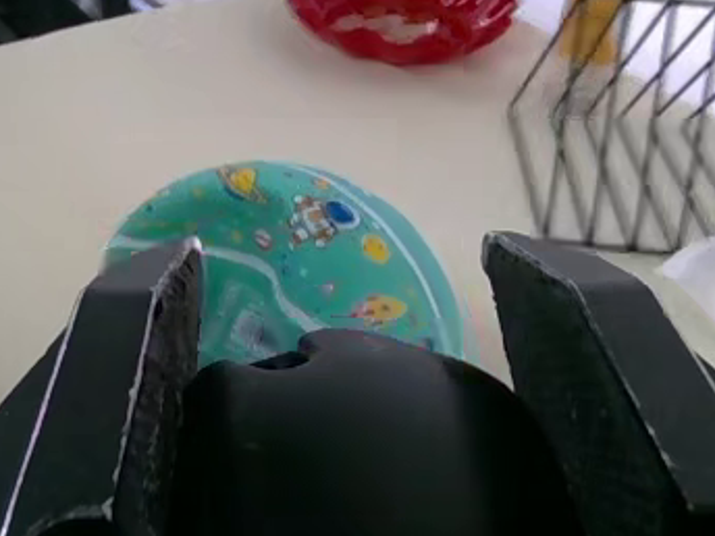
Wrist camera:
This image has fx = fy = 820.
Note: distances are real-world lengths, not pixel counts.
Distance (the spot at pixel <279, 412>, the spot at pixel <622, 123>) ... 0.699 m
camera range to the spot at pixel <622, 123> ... 0.721 m
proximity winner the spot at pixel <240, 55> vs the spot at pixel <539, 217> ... The spot at pixel <539, 217>
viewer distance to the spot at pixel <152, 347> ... 0.070 m
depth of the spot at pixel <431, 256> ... 0.368 m
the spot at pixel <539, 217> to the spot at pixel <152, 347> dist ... 0.558 m
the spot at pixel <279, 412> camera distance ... 0.078 m
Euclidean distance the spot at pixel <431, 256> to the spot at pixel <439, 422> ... 0.292 m
